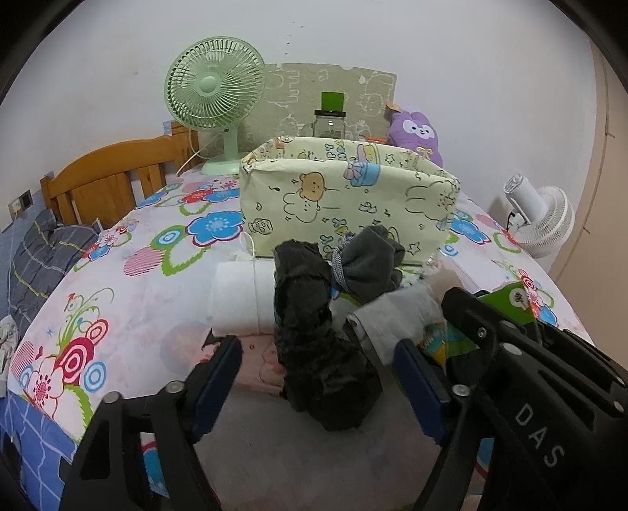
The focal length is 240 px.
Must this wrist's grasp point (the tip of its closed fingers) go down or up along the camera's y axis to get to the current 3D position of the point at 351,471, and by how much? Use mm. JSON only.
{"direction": "down", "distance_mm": 69}

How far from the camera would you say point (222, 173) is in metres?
0.480

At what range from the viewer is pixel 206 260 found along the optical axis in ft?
0.758

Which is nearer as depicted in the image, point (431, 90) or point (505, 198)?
point (431, 90)

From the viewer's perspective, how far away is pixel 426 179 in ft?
0.577

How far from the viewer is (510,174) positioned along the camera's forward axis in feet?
2.023

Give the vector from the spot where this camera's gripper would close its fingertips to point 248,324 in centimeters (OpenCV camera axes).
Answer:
(-4.3, -0.3, 1.7)

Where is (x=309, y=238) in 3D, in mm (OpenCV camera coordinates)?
(-6, -33, 214)

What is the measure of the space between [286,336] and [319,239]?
125 mm

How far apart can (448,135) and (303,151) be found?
566mm

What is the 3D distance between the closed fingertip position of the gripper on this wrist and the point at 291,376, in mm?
32

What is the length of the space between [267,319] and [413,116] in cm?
66.1

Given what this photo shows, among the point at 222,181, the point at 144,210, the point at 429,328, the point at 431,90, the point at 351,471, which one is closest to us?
the point at 351,471

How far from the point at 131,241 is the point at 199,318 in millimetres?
201

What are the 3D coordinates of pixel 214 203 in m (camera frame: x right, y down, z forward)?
(-0.164, -0.115, 0.352)

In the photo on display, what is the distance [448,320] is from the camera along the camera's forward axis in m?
0.114

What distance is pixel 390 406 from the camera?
0.417 ft

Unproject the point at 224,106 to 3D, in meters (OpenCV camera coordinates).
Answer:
(-0.179, -0.326, 0.360)

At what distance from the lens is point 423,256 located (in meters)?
0.226

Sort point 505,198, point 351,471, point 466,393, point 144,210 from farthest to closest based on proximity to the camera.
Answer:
1. point 505,198
2. point 144,210
3. point 351,471
4. point 466,393

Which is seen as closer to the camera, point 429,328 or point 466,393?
point 466,393

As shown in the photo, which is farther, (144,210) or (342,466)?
(144,210)

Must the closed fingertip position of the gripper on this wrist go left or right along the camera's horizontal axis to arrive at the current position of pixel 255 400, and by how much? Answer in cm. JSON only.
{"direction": "left", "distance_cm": 3.6}

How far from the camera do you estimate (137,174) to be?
1.965 ft

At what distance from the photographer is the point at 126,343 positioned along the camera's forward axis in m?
0.144

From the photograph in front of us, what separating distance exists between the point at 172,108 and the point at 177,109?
0.017 meters

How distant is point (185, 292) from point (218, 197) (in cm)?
23.4
